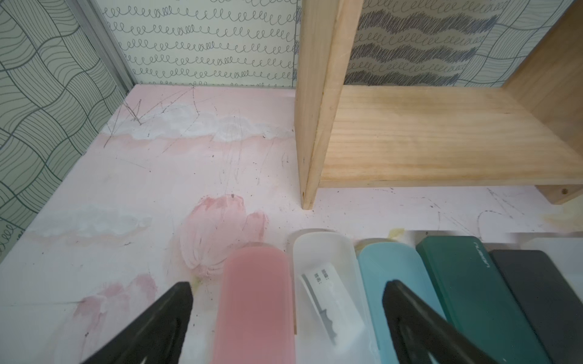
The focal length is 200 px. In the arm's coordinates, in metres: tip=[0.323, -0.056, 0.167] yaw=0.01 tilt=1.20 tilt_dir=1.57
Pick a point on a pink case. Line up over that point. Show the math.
Pink case: at (253, 331)
Spot straight below the gripper: (285, 332)
Offset right in the picture ≈ -0.030 m
Offset up in the picture ≈ 0.000 m
Picture right, in the arm's axes = (cos(yaw), sin(yaw)) = (cos(0.01), sin(0.01)) = (1.000, 0.010)
Picture up, in the arm's axes = (-sin(yaw), cos(yaw)) = (-0.010, 1.000)
Move = offset right × picture right + offset up × picture up = -0.030 × (1.000, 0.010) + 0.000 × (-0.010, 1.000) = (-0.030, 0.000) m
Target = tip + move = (0.323, -0.056) + (-0.030, 0.000) = (0.293, -0.056) m
Distance to move = √((-0.030)² + 0.000²) = 0.030 m
Lined up before the move (within 0.02 m)? 0.030 ≥ 0.02, so no
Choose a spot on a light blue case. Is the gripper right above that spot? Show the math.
Light blue case: at (389, 261)
Spot straight below the gripper: (285, 332)
Offset right in the picture ≈ 0.122 m
Offset up in the picture ≈ 0.063 m
Picture right, in the arm's axes = (cos(yaw), sin(yaw)) = (cos(0.01), sin(0.01)) = (1.000, 0.010)
Picture up, in the arm's axes = (-sin(yaw), cos(yaw)) = (-0.010, 1.000)
Move = offset right × picture right + offset up × picture up = 0.122 × (1.000, 0.010) + 0.063 × (-0.010, 1.000) = (0.121, 0.064) m
Target = tip + move = (0.323, -0.056) + (0.121, 0.064) = (0.444, 0.008) m
Distance to move = √(0.121² + 0.064²) = 0.137 m
Lined up (within 0.02 m)? 0.137 ≥ 0.02, so no
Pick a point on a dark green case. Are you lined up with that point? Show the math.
Dark green case: at (482, 311)
Spot straight below the gripper: (285, 332)
Offset right in the picture ≈ 0.198 m
Offset up in the picture ≈ 0.014 m
Picture right, in the arm's axes = (cos(yaw), sin(yaw)) = (cos(0.01), sin(0.01)) = (1.000, 0.010)
Picture up, in the arm's axes = (-sin(yaw), cos(yaw)) = (-0.010, 1.000)
Move = offset right × picture right + offset up × picture up = 0.198 × (1.000, 0.010) + 0.014 × (-0.010, 1.000) = (0.198, 0.016) m
Target = tip + move = (0.323, -0.056) + (0.198, 0.016) = (0.521, -0.040) m
Distance to move = √(0.198² + 0.016²) = 0.199 m
Lined up (within 0.02 m)? 0.199 ≥ 0.02, so no
